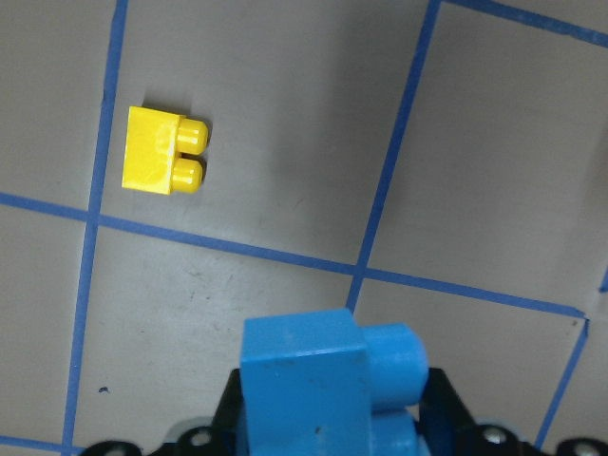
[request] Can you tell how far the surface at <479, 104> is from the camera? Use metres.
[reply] It's about 0.378 metres away.
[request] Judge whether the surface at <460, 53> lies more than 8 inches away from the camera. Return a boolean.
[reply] True
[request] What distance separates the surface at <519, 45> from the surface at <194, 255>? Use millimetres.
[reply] The distance is about 331 millimetres.
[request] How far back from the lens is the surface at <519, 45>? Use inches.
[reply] 14.5 inches from the camera.
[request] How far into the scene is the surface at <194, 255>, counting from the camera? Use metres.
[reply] I'd estimate 0.393 metres.
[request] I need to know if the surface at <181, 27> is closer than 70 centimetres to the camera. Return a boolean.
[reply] True
